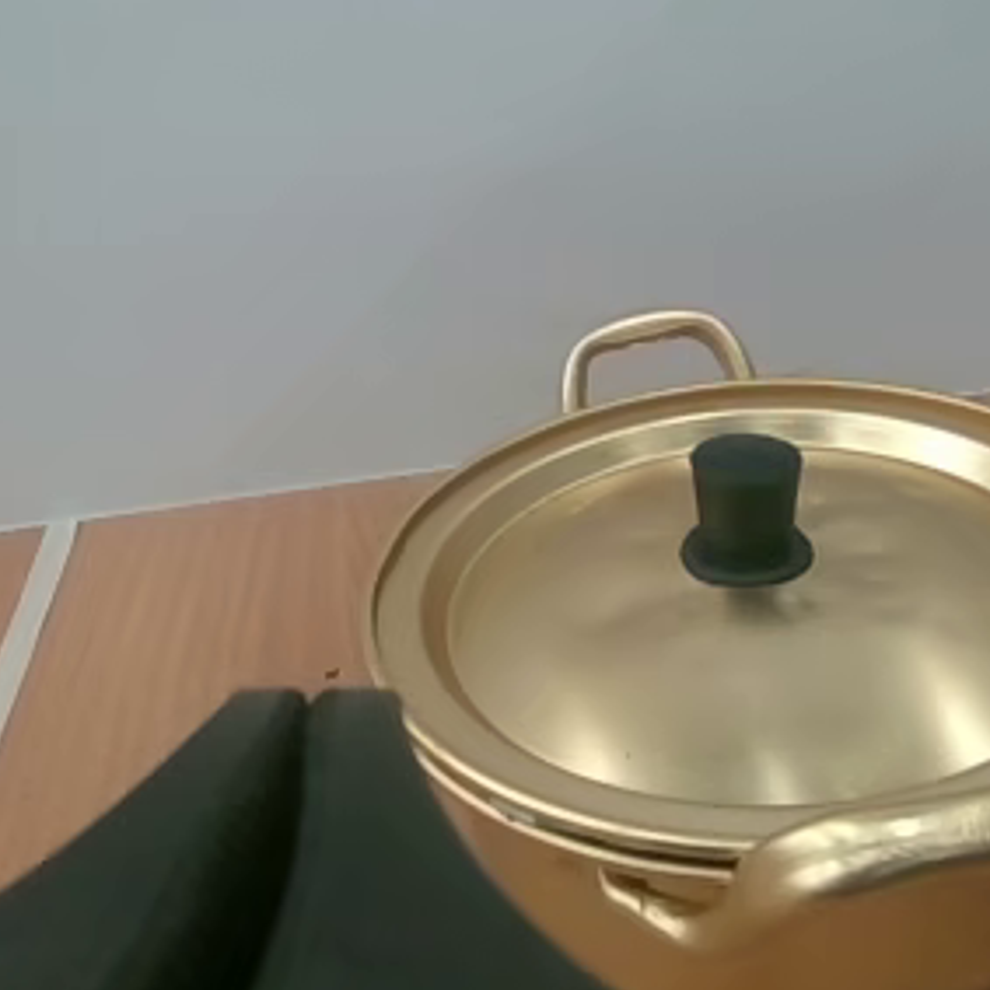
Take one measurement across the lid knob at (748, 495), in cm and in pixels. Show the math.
True size: about 3.1 cm
Opposite edges: (748, 435), (748, 585)
Apparent size = 585 - 435 = 150 px
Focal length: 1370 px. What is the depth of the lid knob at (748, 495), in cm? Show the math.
Depth = focal length * true size / apparent size = 1370 * 3.1 / 150 = 28.3 cm
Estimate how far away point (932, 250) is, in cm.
47.6
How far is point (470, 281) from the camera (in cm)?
47.4
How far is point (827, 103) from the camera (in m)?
0.45
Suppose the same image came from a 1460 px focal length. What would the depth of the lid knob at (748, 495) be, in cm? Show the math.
Depth = focal length * true size / apparent size = 1460 * 3.1 / 150 = 30.2 cm
